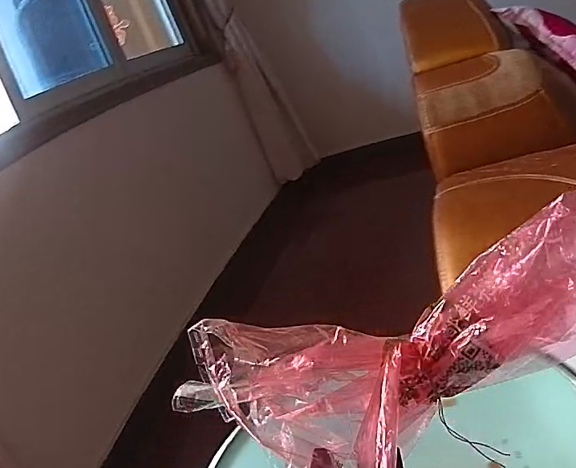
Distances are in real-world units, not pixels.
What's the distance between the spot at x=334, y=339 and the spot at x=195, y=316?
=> around 1.64 metres
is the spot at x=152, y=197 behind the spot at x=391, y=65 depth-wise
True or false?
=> false
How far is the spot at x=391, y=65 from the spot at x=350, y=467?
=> around 2.65 metres
